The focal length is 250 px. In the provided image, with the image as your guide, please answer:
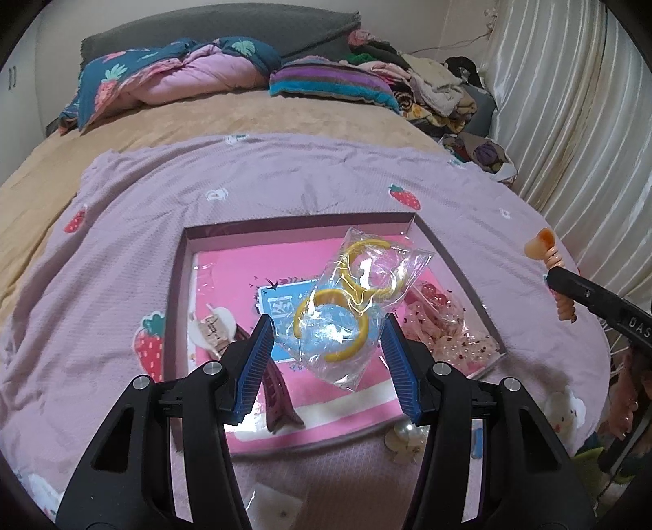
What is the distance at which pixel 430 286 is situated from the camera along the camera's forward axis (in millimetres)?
246

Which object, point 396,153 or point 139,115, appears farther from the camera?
point 139,115

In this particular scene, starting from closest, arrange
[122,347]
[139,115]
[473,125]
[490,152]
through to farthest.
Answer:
1. [122,347]
2. [139,115]
3. [490,152]
4. [473,125]

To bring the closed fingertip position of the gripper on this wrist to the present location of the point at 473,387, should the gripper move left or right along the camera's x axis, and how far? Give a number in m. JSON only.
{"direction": "right", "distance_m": 0.051}

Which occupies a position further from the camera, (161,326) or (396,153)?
(396,153)

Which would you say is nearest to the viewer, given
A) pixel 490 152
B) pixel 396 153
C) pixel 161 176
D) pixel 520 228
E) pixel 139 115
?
pixel 161 176

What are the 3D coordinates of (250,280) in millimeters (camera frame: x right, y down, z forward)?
(-79, 22, 257)

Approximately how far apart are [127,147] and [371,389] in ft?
2.451

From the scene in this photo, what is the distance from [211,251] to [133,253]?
102 mm

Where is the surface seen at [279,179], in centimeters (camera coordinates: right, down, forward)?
(-7.4, -13.1, 38.8)

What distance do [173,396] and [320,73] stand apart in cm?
116.3

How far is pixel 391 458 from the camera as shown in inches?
6.04

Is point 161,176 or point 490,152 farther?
point 490,152

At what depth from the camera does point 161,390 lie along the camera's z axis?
0.065 metres

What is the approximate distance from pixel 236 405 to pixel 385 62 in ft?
6.035

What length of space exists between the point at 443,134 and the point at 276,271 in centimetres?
176.7

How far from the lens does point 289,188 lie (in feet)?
1.220

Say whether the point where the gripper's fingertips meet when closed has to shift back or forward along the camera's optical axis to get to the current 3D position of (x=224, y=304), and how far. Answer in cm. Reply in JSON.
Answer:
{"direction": "forward", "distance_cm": 10.1}

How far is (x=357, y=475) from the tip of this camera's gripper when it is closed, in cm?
13.6

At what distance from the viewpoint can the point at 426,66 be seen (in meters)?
1.321

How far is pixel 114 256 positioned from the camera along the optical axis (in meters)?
0.224

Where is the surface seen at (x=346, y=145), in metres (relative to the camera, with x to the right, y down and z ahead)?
(0.049, -0.263, 0.536)

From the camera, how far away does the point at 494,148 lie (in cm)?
124.8

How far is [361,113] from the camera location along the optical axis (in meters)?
0.832

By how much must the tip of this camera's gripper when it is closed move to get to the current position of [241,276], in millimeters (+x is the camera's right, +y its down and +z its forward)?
(-90, -17, 128)

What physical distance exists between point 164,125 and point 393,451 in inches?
35.57

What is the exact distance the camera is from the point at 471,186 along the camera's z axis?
1.723 ft
